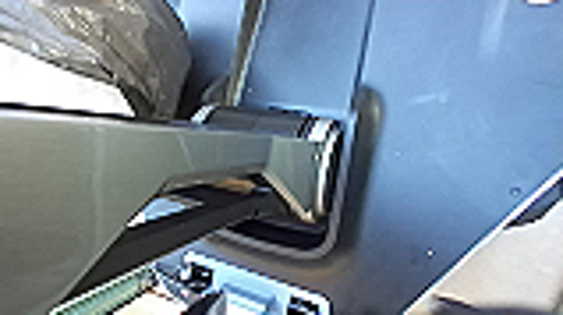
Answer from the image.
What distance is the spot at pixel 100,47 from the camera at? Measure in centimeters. 29.3
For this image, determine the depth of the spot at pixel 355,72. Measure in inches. 15.8
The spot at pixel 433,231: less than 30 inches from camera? Yep.
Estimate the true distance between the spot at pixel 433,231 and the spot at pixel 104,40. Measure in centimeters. 39.5
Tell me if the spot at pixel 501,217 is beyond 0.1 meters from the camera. Yep.
